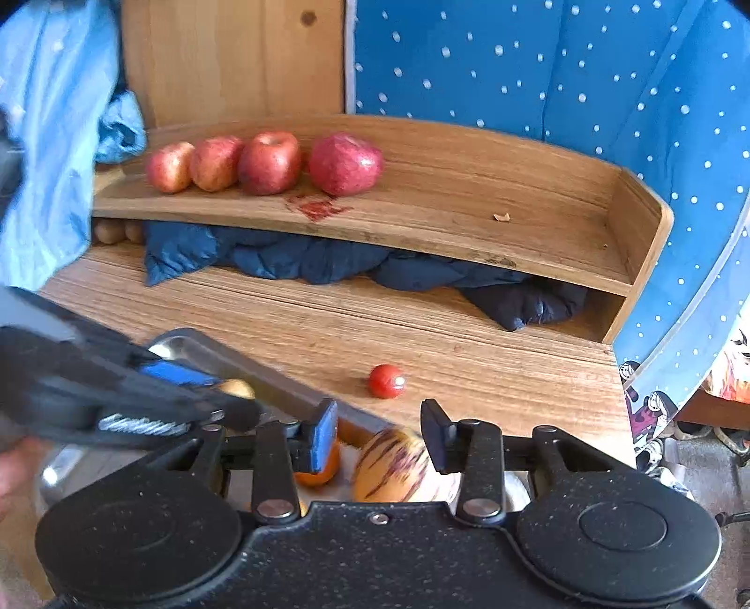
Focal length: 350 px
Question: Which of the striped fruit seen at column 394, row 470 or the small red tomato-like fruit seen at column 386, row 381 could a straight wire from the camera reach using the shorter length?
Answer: the striped fruit

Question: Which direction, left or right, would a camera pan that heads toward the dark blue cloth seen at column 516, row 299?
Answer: right

